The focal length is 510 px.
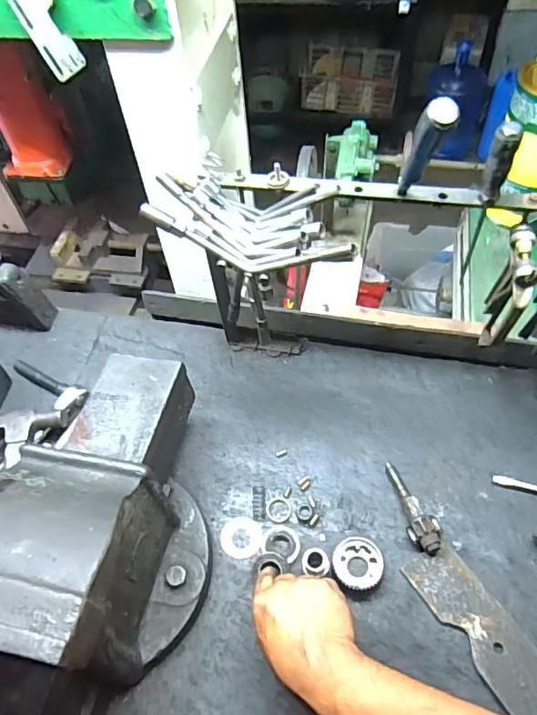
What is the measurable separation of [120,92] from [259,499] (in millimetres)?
603

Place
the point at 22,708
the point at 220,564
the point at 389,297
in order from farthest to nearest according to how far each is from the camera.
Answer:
1. the point at 389,297
2. the point at 220,564
3. the point at 22,708

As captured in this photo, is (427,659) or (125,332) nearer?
(427,659)

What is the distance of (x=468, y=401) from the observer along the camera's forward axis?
761 mm

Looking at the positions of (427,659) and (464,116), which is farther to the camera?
(464,116)

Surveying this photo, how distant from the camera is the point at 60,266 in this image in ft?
3.843

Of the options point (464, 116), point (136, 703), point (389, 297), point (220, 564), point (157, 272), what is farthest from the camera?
point (464, 116)

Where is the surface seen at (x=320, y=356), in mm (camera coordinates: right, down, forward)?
(85, -2, 837)

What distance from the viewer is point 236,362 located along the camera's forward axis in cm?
83.9

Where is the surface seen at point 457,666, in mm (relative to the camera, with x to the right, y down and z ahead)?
(210, 343, 571)

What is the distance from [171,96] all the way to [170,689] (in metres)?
0.762

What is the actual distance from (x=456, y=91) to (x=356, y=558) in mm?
2355

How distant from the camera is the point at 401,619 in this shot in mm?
600

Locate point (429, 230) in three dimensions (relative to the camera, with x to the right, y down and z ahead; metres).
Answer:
(0.559, -0.442, 1.790)

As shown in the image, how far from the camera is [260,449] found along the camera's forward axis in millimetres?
744

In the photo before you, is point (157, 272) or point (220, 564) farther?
point (157, 272)

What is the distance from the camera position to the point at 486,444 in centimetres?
72.4

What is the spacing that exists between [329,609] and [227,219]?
0.429 meters

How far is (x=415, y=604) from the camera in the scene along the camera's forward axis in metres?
0.605

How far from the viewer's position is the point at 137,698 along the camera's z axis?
0.567m

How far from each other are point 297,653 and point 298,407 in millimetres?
364

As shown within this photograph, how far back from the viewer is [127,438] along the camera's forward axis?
23.38 inches

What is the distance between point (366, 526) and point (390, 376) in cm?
24.3
